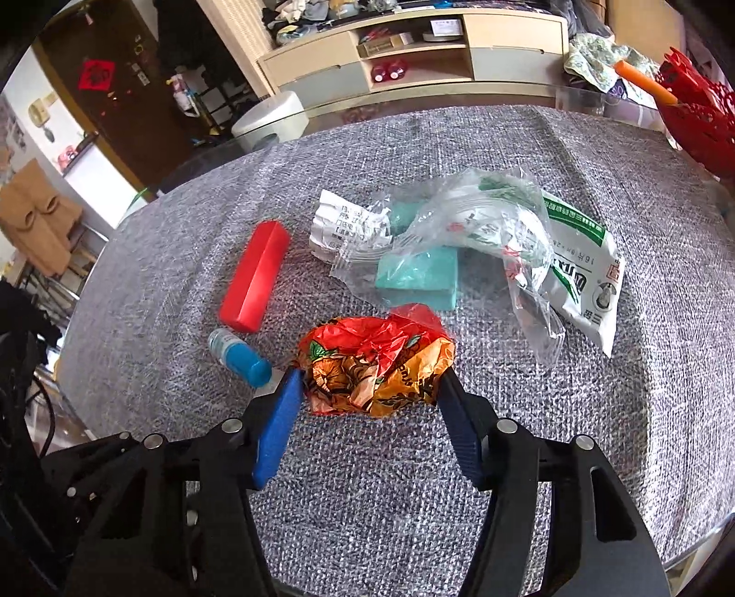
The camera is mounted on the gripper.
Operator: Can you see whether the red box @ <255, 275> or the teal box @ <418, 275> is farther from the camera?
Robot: red box
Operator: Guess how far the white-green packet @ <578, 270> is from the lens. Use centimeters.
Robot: 10.8
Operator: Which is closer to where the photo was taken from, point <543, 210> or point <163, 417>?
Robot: point <543, 210>
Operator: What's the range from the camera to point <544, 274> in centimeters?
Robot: 10.9
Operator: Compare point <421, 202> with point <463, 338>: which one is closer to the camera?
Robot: point <463, 338>
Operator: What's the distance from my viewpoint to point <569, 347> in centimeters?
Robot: 11.0
